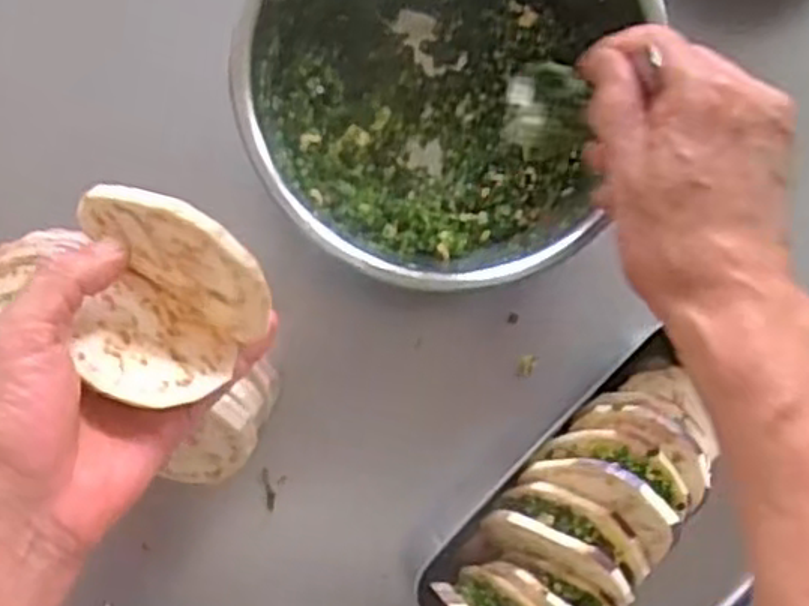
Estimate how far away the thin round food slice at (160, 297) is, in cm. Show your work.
Endpoints: (166, 195), (166, 410)
Physical span ≈ 9.7 cm
Span in pixels = 410 - 195 = 215 px
Focal length ≈ 940 px
Depth = focal length * physical span / span in pixels = 940 * 9.7 / 215 = 42.4 cm
